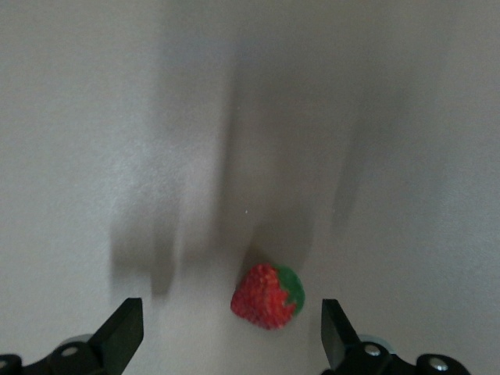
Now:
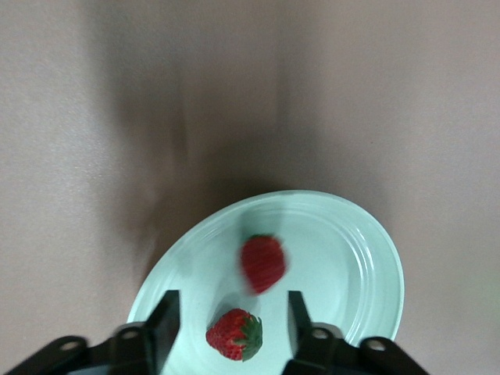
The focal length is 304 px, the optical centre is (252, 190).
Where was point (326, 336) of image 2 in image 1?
on the gripper
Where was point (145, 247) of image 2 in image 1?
out of view
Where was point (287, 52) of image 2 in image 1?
[251, 364]
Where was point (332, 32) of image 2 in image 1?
[303, 347]
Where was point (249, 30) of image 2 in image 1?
[212, 345]
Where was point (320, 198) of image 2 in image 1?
out of view
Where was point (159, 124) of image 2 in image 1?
out of view
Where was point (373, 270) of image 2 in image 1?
out of view
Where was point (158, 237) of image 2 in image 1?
out of view
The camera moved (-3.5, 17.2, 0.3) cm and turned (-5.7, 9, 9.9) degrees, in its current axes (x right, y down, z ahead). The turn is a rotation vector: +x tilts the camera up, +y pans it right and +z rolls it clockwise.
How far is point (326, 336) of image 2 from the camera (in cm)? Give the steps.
Same point in image 1: it moves with the camera, so can't triangulate
Estimated depth: about 11.2 cm
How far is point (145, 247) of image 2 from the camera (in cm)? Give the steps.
Same point in image 1: out of view, so can't triangulate
Estimated depth: about 18.8 cm
